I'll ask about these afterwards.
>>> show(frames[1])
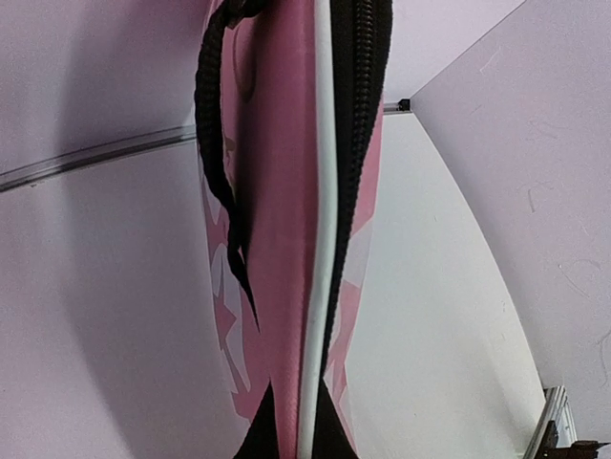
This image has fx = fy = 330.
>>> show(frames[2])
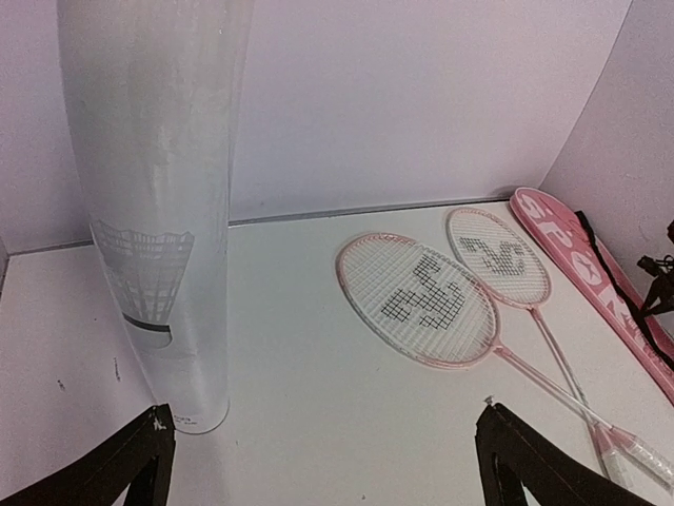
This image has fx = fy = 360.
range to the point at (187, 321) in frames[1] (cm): 25.3
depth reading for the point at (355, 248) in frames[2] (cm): 50.8
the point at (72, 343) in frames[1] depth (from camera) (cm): 19.8
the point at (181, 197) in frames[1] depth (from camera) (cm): 29.7
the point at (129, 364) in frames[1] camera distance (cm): 21.5
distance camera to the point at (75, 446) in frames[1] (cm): 16.7
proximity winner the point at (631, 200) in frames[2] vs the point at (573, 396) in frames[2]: point at (573, 396) in frames[2]
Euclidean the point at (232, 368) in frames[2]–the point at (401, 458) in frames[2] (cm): 18.9
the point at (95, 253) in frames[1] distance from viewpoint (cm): 23.6
